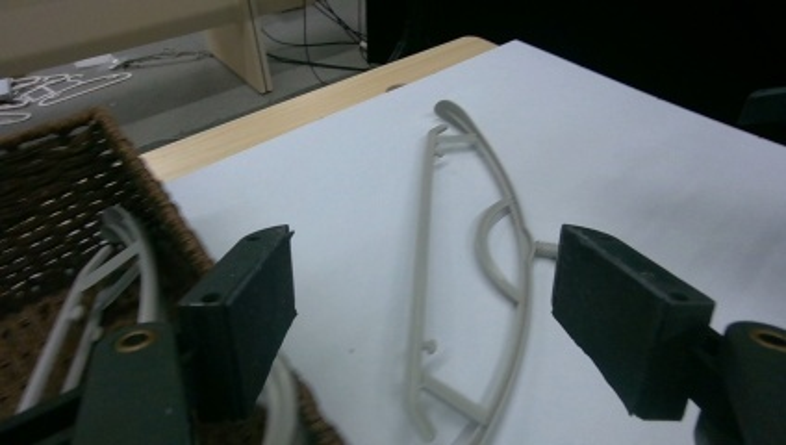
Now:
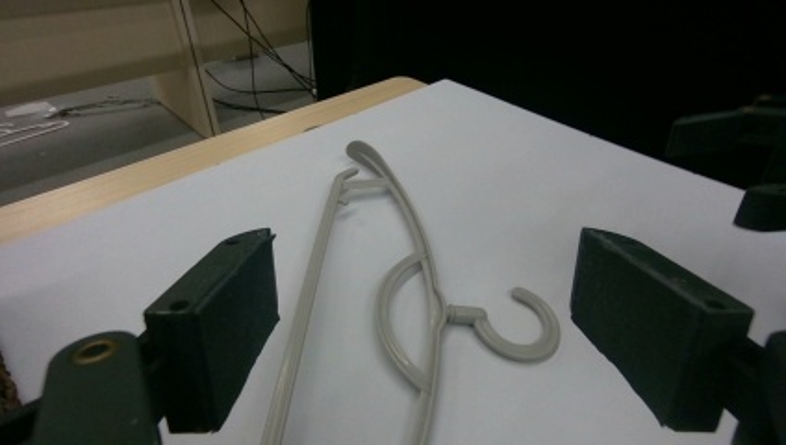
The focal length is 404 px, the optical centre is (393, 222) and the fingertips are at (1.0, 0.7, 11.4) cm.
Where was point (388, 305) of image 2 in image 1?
[484, 239]
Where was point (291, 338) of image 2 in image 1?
[416, 261]
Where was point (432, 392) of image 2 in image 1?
[527, 305]
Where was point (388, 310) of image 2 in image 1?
[485, 243]
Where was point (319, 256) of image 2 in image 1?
[427, 199]
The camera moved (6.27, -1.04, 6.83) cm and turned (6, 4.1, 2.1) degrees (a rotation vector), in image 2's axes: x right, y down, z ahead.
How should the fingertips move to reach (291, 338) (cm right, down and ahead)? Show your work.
Same point in image 1: (416, 261)
Lens distortion: small
Corrected for the turn = (416, 261) rotated by (-6, -4.1, -2.1) degrees = (389, 304)
Parallax in x = 389 - 291 = 98 px
Pixels from centre = 389 - 393 = -4 px
Depth = (focal length * move right - pixels from centre * move ahead) / parallax = (404 * 6.27 - (-4) * 6.83) / 98 = (2533.08 - (-27.32)) / 98 = 2560.4 / 98 = 26.1 cm
Right of the camera = (x - centre x) * depth / focal length = (291 - 393) * 26.1 / 404 = -6.6 cm
Down from the camera = (y - centre y) * depth / focal length = (338 - 222) * 26.1 / 404 = 7.5 cm
From the fingertips = (right, down, depth) - fingertips = (-6.6, 7.5, 26.1) - (1.0, 0.7, 11.4) = (-7.6, 6.8, 14.7) cm
Would the fingertips close on that exact spot? no
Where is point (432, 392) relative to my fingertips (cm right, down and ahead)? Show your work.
Same point in image 1: (527, 305)
Lens distortion: small
Corrected for the turn = (527, 305) rotated by (-6, -4.1, -2.1) degrees = (502, 343)
Parallax in x = 502 - 432 = 70 px
Pixels from centre = 502 - 393 = 109 px
Depth = (focal length * move right - pixels from centre * move ahead) / parallax = (404 * 6.27 - 109 * 6.83) / 70 = (2533.08 - 744.47) / 70 = 1788.61 / 70 = 25.6 cm
Right of the camera = (x - centre x) * depth / focal length = (432 - 393) * 25.6 / 404 = 2.5 cm
Down from the camera = (y - centre y) * depth / focal length = (392 - 222) * 25.6 / 404 = 10.8 cm
From the fingertips = (right, down, depth) - fingertips = (2.5, 10.8, 25.6) - (1.0, 0.7, 11.4) = (1.5, 10.1, 14.2) cm
Would the fingertips close on that exact spot? no
